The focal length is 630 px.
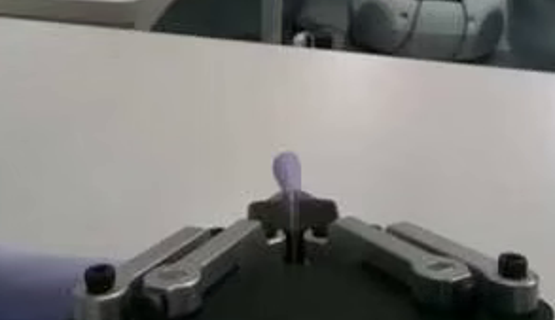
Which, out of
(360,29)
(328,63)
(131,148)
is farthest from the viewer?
(360,29)

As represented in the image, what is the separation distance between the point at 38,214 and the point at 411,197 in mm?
220

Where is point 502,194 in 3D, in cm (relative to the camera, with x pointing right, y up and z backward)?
(14.3, -2.1, -39.3)

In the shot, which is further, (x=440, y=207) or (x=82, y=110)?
(x=82, y=110)

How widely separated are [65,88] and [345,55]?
0.230 m

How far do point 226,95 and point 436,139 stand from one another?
16.0 cm

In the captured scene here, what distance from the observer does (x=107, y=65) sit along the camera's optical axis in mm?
513

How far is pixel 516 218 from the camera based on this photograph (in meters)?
0.373

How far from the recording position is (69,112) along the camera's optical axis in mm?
457

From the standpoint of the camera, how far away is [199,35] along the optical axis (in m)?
2.470

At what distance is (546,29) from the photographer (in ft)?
8.472

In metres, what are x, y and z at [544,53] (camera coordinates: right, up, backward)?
(1.045, 0.415, -2.380)

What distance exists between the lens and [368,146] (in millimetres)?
429

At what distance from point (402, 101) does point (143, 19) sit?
1.000 feet

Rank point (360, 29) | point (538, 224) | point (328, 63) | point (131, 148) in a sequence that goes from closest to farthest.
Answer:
point (538, 224) < point (131, 148) < point (328, 63) < point (360, 29)

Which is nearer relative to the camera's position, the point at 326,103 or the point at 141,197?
the point at 141,197

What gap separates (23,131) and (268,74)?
0.187 m

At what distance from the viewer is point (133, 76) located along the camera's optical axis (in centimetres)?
49.9

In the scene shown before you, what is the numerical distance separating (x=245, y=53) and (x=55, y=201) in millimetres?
219

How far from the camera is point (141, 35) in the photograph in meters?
0.559

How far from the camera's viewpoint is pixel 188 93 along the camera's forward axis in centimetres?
48.0

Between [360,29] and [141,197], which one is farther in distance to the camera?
[360,29]

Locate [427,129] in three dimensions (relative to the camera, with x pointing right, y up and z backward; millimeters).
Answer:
(108, 22, -449)
